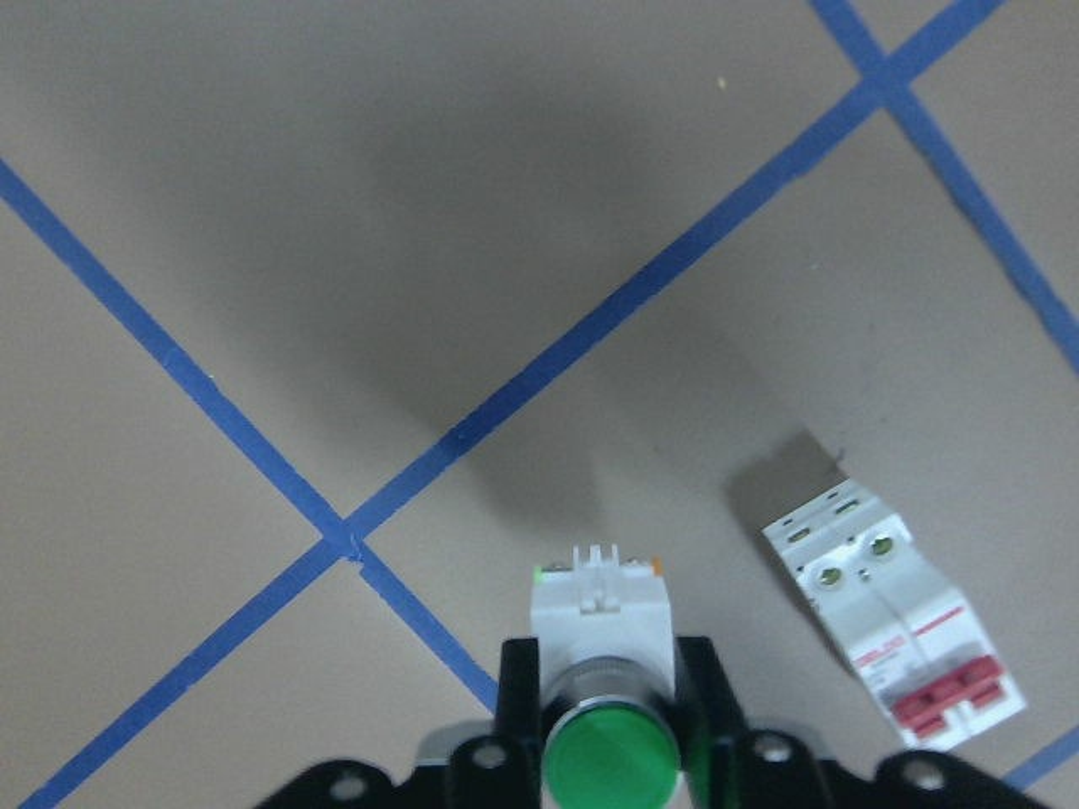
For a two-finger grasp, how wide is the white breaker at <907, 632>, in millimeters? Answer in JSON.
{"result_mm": 37}
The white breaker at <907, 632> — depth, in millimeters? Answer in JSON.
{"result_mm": 226}
